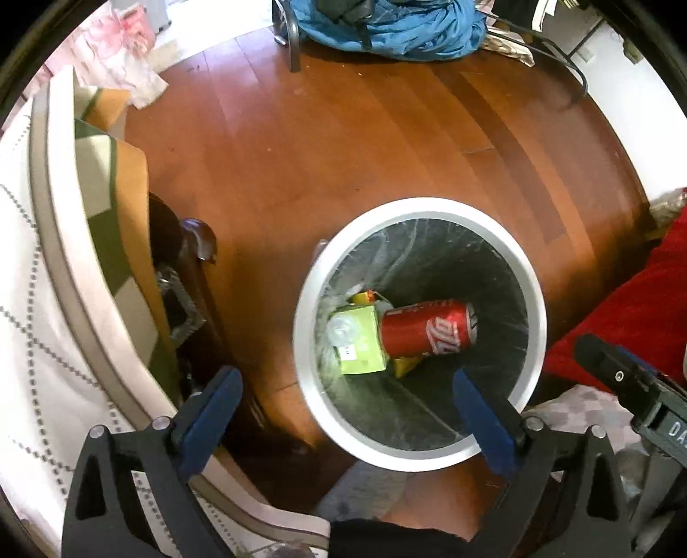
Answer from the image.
- depth check: point x=516, y=156 vs point x=402, y=482, which is farther
Reply in plain English.
- The farther one is point x=516, y=156.
- depth check: point x=492, y=294 vs point x=338, y=118, which is farther
Reply in plain English.
- The farther one is point x=338, y=118.
- depth check: point x=284, y=459 vs point x=448, y=275, which is farther
Reply in plain English.
- The farther one is point x=284, y=459.
- Range to point x=329, y=340? Reply in plain English.
- Roughly 291 mm.
- Judging from the image, how far is point x=516, y=156 from point x=492, y=294? Reply in plain English.
- Looks like 539 mm.
